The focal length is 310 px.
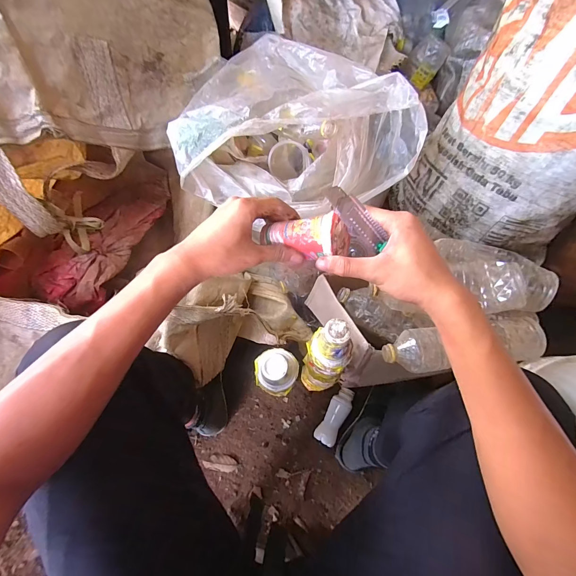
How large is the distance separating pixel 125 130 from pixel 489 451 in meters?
0.901

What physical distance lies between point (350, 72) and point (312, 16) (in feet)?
1.409

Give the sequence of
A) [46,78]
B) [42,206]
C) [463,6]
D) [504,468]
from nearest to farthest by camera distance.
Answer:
[504,468] < [42,206] < [46,78] < [463,6]

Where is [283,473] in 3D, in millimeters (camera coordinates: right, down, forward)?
(-11, 456, 751)

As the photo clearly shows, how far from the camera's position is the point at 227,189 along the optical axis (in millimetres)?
608

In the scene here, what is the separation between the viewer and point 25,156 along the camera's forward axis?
23.69 inches

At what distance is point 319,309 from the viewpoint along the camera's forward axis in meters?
0.676

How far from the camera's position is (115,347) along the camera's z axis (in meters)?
0.283

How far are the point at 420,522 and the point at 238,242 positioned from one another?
389 mm

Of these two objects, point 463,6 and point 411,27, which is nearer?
point 463,6

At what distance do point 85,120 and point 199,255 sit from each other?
597mm

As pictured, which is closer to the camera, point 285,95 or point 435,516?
point 435,516

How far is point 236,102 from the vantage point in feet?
1.848

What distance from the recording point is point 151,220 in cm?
82.8

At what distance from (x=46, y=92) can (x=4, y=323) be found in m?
0.464

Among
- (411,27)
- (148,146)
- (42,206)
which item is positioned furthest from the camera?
(411,27)

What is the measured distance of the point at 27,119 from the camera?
0.571 m

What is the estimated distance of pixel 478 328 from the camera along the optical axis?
27.4 cm

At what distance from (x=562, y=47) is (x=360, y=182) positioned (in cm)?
36.1

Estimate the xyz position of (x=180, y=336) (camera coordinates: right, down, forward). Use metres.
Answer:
(-0.214, 0.098, 0.611)

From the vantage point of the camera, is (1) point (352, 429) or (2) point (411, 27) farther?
(2) point (411, 27)

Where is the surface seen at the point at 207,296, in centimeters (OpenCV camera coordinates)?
(-17.6, 1.9, 67.1)

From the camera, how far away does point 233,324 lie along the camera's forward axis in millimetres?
685
